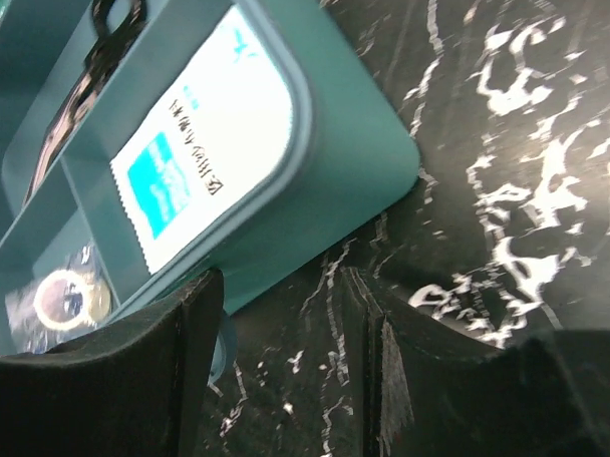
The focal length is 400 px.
> If I'm looking through this camera, how far away is the surface at [561, 320], in inches? Just the number.
7.1
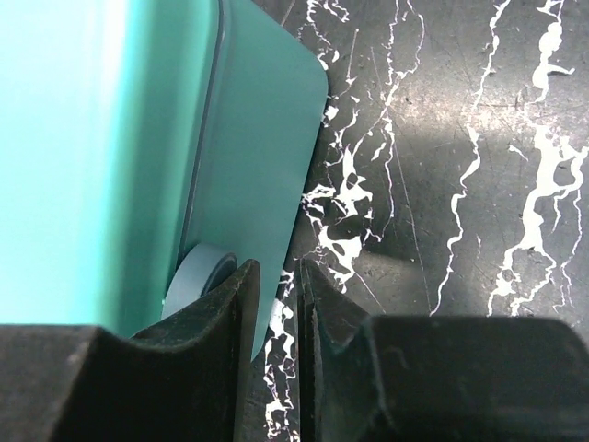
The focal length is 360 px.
> If I'm looking through this camera, how far away is the surface at [228, 236], in inches? Just the number.
6.1
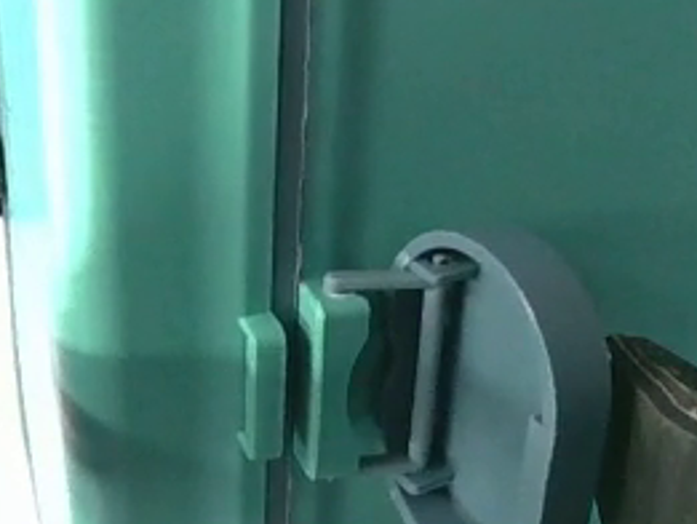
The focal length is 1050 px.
> If I'm looking through this camera, how far away is the surface at [492, 199], in inches? Just the number.
5.6
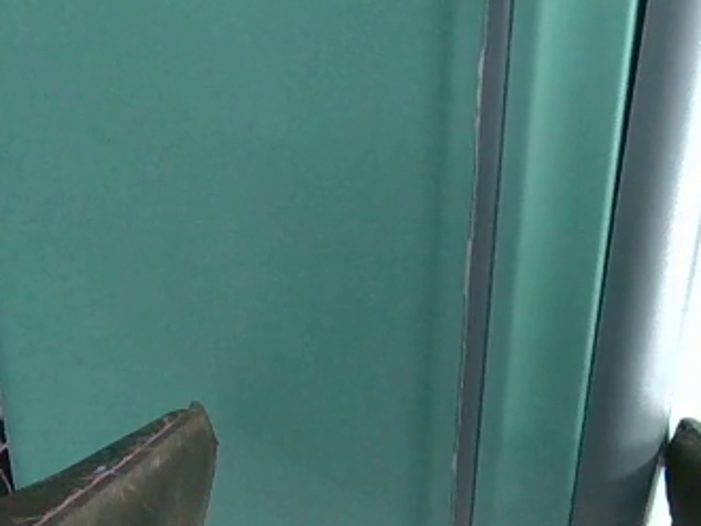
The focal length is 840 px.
> If I'm looking through this camera, how far away is the surface at [289, 382], in inches? Just the number.
5.8
